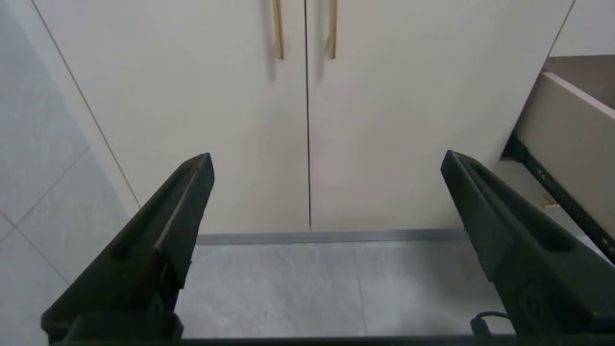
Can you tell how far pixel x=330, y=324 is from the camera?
0.736 m
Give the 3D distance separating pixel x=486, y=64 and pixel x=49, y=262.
0.827 m
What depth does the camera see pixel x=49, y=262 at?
0.543 m
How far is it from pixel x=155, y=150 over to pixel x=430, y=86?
0.543 m
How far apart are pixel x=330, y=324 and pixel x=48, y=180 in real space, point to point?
0.635 m
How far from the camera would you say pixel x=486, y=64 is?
0.530 m
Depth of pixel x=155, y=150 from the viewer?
0.635 m
